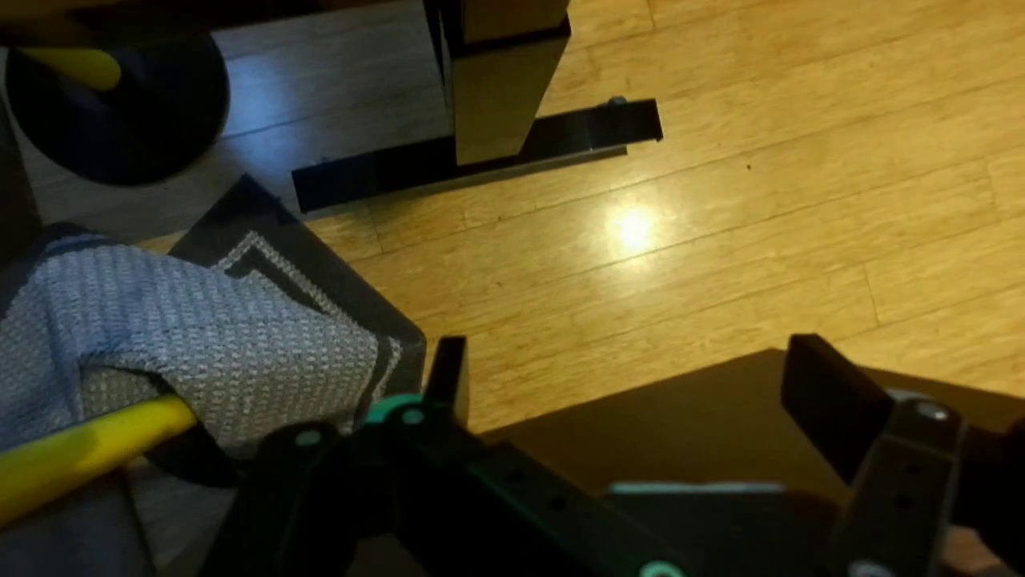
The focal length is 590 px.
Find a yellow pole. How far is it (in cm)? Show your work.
Location: (97, 452)
Edge pixels: (75, 427), (100, 475)
Size in the image = sqrt((100 - 75)**2 + (475 - 427)**2) = 54 px
Physical size ~ 6.1 cm
Distance from the camera = focal length * physical size / size in the image = 590 * 6.1 / 54 = 66.6 cm
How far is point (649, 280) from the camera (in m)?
1.18
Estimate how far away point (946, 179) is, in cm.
123.4
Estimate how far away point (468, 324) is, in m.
1.14
